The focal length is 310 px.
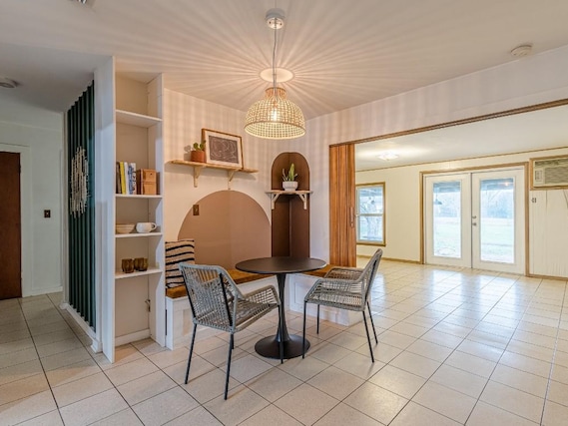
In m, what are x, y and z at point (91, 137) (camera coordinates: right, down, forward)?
(-1.79, -0.71, 2.92)

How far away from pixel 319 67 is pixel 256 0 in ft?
2.99

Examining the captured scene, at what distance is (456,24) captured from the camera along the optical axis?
1.95m

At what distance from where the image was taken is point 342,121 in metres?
3.60

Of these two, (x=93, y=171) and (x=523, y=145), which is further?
(x=523, y=145)

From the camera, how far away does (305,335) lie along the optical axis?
9.64 ft

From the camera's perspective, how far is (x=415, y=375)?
2.19 meters

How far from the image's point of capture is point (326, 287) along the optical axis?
294 centimetres

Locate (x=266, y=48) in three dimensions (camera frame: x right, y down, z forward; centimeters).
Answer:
(-13, -122, 226)

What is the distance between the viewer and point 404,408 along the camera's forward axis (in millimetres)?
1829

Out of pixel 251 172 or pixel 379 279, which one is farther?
pixel 379 279

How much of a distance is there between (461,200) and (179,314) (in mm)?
5893

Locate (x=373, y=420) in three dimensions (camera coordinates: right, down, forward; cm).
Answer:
(52, 119, 173)

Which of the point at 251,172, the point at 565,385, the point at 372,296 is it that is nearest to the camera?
the point at 565,385

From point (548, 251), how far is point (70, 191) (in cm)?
725

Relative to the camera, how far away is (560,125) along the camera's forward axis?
382 cm

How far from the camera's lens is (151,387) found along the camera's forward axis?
2131mm

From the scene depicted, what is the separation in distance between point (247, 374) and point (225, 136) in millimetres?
2447

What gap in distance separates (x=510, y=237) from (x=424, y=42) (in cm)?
505

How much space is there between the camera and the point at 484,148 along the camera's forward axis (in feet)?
16.8

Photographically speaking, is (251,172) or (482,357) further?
(251,172)

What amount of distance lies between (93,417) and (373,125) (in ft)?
11.0

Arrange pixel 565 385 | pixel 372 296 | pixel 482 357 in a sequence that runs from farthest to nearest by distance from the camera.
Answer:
pixel 372 296 → pixel 482 357 → pixel 565 385
